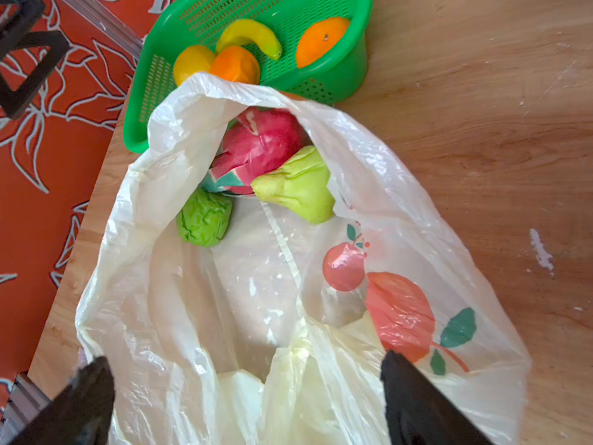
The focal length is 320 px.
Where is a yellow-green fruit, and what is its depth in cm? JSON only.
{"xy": [293, 188], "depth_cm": 30.4}
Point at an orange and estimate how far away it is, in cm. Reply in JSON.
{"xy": [321, 36], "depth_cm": 35.7}
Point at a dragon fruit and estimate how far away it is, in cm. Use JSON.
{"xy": [264, 138], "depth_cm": 33.0}
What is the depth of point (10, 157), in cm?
63.2
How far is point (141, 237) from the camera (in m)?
0.28
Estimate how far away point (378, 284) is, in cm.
21.1
